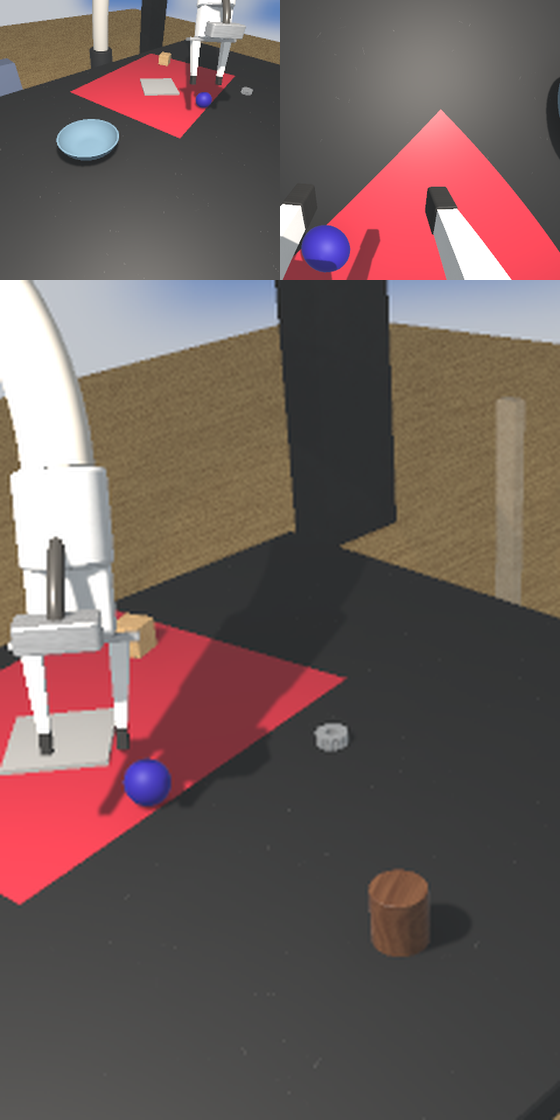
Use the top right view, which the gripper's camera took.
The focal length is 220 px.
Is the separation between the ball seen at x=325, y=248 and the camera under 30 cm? Yes.
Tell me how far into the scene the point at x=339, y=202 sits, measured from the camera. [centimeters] 18.7
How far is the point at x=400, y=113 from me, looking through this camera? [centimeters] 20.4
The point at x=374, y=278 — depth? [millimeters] 188
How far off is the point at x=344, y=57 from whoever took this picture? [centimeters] 19.6
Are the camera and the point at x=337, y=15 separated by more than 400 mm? No.
